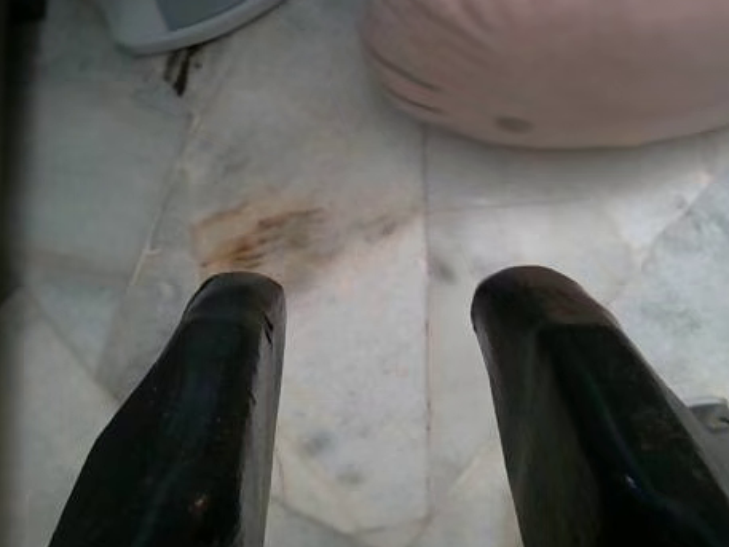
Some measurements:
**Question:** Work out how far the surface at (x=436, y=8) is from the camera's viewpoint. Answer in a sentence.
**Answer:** Measured from the camera, the surface at (x=436, y=8) is 0.400 metres away.

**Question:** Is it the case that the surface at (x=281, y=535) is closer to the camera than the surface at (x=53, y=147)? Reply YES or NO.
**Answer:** YES.

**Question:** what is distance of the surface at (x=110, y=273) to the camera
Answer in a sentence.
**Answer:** The photo places the surface at (x=110, y=273) at a depth of 0.729 metres.

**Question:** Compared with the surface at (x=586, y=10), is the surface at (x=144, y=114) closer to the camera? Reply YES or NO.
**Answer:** NO.

